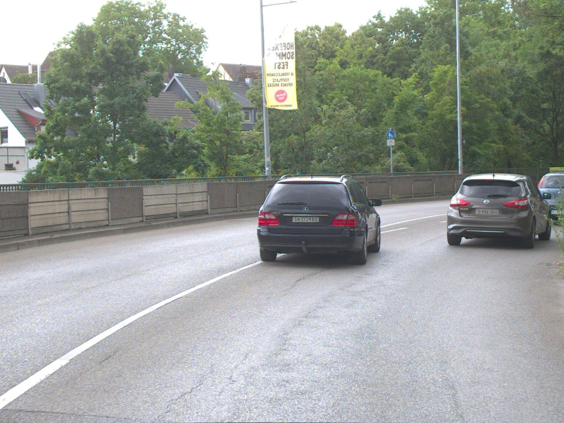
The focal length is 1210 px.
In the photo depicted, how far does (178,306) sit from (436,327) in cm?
313

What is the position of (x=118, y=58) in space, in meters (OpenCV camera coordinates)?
(-6.04, -5.64, 44.64)

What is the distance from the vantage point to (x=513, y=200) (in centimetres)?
2448

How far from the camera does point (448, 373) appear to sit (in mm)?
9816

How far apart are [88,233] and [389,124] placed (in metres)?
47.0

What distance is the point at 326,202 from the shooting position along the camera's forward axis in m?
19.4

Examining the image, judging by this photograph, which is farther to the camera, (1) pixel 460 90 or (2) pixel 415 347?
(1) pixel 460 90

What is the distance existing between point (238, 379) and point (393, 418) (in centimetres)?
188

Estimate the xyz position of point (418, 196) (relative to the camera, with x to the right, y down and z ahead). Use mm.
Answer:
(5535, -622, 49020)

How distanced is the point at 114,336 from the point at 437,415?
4367mm

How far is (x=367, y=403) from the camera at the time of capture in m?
8.67

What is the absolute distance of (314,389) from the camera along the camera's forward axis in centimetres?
915

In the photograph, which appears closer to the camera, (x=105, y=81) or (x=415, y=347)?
(x=415, y=347)

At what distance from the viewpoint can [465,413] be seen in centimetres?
831

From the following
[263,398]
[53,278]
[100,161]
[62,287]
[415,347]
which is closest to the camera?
[263,398]

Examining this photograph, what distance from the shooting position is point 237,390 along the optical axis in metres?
9.08

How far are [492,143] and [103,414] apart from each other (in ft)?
201

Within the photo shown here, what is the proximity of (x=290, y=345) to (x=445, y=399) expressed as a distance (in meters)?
3.05

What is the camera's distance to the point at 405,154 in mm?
63235

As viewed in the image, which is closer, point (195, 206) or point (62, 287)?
point (62, 287)

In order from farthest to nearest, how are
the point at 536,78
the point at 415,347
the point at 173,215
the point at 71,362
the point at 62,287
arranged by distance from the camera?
the point at 536,78 > the point at 173,215 > the point at 62,287 > the point at 415,347 > the point at 71,362

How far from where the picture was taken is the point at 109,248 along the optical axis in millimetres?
23041

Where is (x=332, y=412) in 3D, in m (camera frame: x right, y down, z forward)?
(0.35, 1.38, 8.35)
